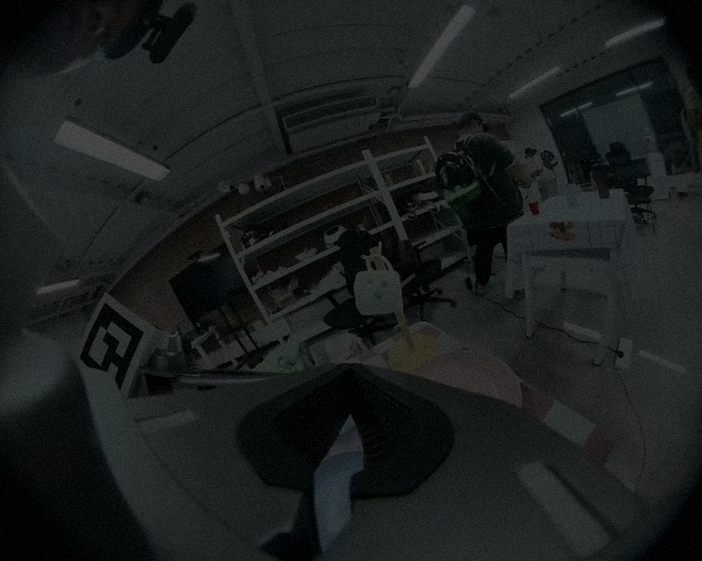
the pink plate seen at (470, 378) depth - 0.32 m.
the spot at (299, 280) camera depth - 2.54 m.
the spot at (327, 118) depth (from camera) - 1.70 m.
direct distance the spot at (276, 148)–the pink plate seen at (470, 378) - 3.24 m.
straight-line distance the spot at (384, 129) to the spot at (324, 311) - 3.12 m.
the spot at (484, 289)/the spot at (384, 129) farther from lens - The spot at (384, 129).
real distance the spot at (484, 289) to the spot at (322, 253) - 1.85 m.
